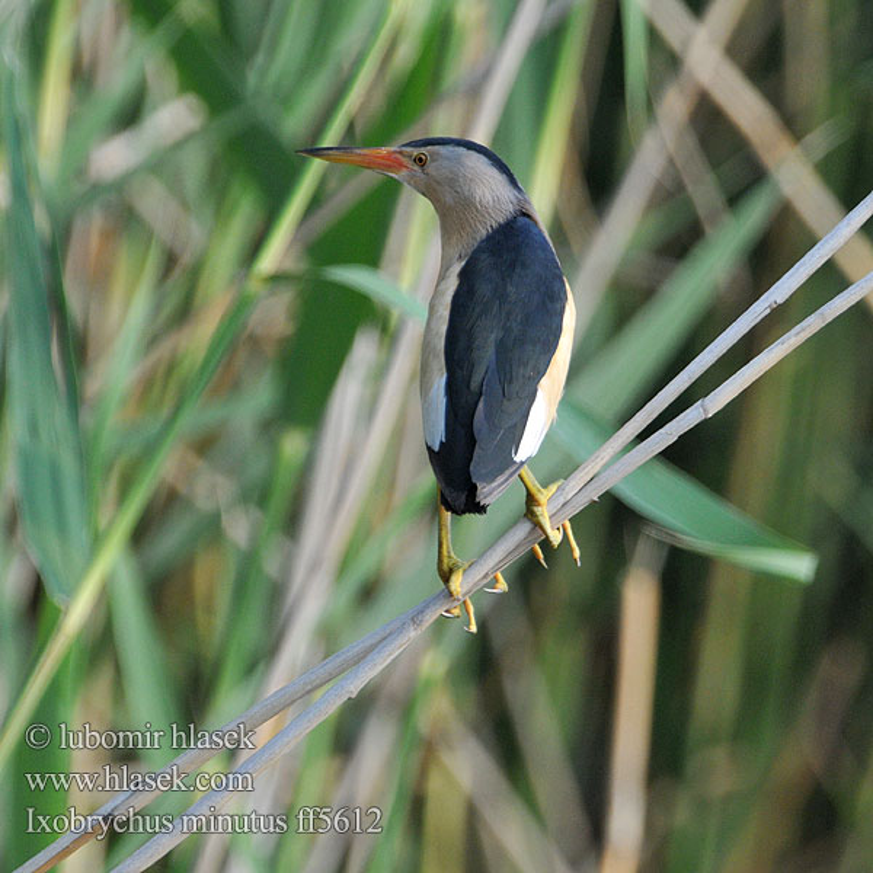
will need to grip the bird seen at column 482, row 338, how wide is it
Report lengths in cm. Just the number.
6.7
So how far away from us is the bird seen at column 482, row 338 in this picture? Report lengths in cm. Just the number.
81.3
